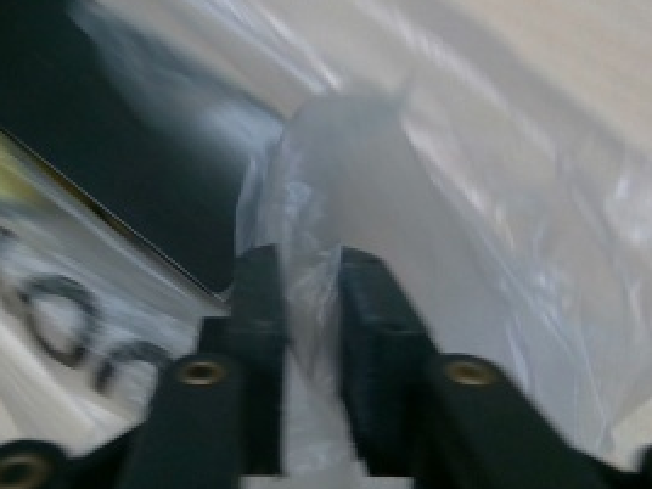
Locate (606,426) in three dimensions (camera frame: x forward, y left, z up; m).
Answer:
(0.177, -0.088, -0.058)

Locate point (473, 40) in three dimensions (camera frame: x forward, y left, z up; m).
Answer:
(0.228, -0.059, 0.084)

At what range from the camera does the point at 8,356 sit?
170 millimetres

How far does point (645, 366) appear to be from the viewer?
0.603 feet

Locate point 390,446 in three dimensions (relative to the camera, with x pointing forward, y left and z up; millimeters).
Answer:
(77, -9, -29)

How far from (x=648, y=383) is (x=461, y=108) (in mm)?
115

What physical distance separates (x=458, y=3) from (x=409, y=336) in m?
0.199

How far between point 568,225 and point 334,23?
0.406 ft

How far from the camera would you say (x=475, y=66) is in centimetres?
22.3

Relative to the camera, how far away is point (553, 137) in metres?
0.213

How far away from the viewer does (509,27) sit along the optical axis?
23.0 centimetres

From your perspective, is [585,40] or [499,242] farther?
[585,40]

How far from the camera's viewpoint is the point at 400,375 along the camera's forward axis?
3.03 inches

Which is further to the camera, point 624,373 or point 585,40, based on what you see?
point 585,40

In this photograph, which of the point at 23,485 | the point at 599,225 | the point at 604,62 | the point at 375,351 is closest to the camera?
the point at 23,485

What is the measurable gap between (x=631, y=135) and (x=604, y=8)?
0.059 meters

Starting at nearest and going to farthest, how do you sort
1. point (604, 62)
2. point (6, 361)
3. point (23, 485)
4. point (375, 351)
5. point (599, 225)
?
point (23, 485) < point (375, 351) < point (6, 361) < point (599, 225) < point (604, 62)

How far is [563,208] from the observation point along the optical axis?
0.202 metres

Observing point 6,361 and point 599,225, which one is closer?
point 6,361

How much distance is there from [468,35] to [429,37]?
1.6 centimetres

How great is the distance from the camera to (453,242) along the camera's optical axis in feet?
0.634

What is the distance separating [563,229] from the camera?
0.199 meters

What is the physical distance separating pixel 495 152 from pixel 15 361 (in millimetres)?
190
